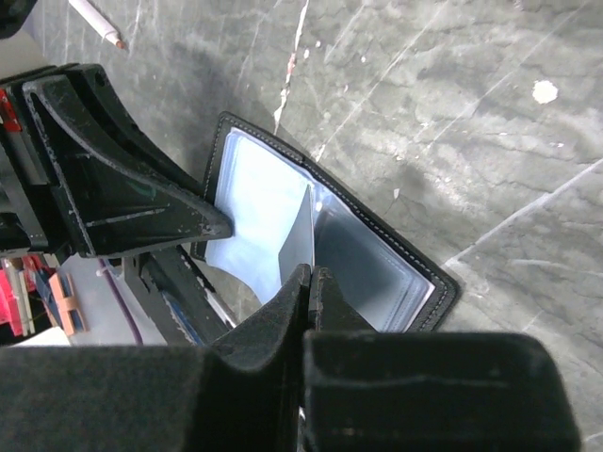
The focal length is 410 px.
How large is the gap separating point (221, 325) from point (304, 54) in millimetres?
217

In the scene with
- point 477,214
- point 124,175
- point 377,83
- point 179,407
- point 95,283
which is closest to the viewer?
point 179,407

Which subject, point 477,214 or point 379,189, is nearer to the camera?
point 477,214

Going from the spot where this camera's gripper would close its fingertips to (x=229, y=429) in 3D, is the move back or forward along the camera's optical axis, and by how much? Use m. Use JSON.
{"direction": "back", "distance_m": 0.107}

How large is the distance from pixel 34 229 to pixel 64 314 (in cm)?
56.8

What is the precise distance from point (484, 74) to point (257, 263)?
0.548 ft

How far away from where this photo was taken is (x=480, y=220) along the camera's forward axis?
0.15 metres

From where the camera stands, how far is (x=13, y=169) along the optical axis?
0.692 ft

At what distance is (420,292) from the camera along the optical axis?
0.17 meters

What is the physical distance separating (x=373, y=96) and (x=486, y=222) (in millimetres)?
71

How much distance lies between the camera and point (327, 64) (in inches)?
7.39

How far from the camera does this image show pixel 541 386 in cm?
3.0

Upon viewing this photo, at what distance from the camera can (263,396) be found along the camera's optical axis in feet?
0.16

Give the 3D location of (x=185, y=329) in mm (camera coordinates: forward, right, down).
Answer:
(373, -103, 92)

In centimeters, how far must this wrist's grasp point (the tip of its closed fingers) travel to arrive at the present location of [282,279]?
9.4

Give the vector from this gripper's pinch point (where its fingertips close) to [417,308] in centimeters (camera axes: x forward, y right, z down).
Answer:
(2.1, 4.4, 1.7)

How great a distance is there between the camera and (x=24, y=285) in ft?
4.32

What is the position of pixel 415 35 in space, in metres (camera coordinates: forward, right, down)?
(0.151, 0.044, -0.072)

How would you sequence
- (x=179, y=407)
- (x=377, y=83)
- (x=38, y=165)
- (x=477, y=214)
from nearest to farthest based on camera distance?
(x=179, y=407), (x=477, y=214), (x=377, y=83), (x=38, y=165)

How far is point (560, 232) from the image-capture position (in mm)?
127

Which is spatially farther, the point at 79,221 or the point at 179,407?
the point at 79,221

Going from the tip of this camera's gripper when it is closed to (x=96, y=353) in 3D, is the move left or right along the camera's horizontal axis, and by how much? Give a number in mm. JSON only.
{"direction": "left", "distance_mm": 22}

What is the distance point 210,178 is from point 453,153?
154mm

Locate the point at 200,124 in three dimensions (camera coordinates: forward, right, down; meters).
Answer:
(0.287, -0.069, -0.070)

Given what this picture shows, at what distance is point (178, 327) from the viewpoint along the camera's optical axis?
382mm

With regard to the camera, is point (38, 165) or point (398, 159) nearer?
point (398, 159)

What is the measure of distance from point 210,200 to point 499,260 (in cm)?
17.3
